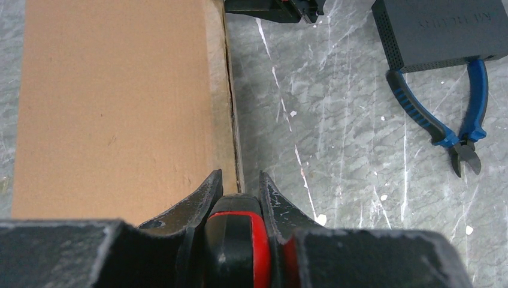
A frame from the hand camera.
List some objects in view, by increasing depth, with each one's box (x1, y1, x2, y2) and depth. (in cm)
brown cardboard box: [12, 0, 243, 224], 23.7 cm
blue cutting pliers: [386, 60, 488, 177], 29.7 cm

